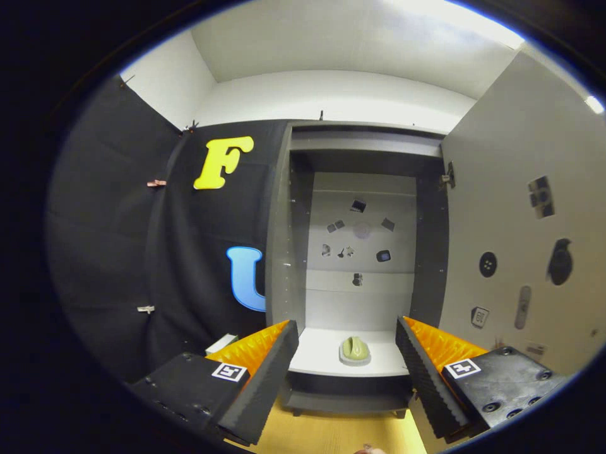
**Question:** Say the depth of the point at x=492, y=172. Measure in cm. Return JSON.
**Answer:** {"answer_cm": 19.7}

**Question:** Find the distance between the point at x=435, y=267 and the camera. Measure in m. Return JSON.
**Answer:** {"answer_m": 0.403}

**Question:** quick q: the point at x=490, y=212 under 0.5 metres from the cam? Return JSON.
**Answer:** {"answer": true}

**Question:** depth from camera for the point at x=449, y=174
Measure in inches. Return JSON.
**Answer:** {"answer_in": 13.5}

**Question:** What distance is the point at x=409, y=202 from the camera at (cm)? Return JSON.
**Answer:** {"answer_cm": 60.0}

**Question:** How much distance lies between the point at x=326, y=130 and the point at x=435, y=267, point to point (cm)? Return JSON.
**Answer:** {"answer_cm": 45.2}

